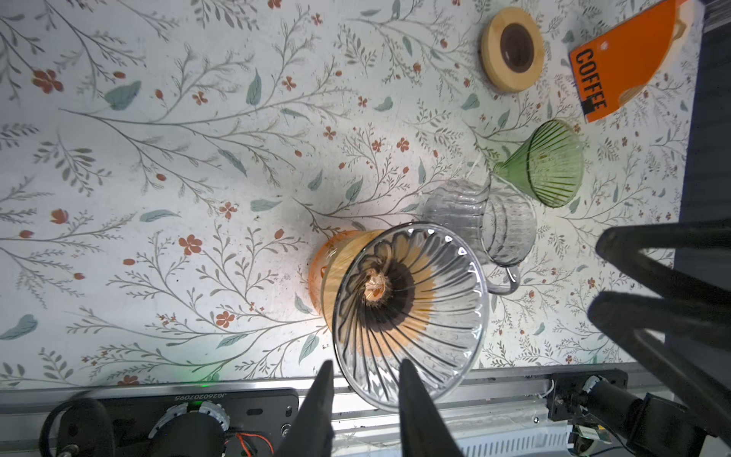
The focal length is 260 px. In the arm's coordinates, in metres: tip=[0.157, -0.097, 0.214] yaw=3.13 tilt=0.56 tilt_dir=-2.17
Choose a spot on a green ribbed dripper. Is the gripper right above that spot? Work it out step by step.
Green ribbed dripper: pixel (549, 166)
Where the gripper would land: (334, 327)
Error right in the image ~ 0.312 m
Error up in the image ~ 0.124 m
Image right, in the arm's axes = (cos(yaw), sin(yaw)) = (cos(3.13), sin(3.13)) = (-1.000, 0.012)
Image up, in the arm's axes = (-sin(yaw), cos(yaw)) = (-0.012, -1.000)
Move = error right * image right + error up * image up = 0.312 * (-1.000, 0.012) + 0.124 * (-0.012, -1.000) = (-0.313, -0.120) m
New position = tip + move = (0.157, -0.097) + (-0.313, -0.120) = (-0.156, -0.217) m
Length of the move = sqrt((-0.313)**2 + (-0.120)**2) = 0.335 m
Lined up (within 0.02 m)? 0.335 >= 0.02, so no
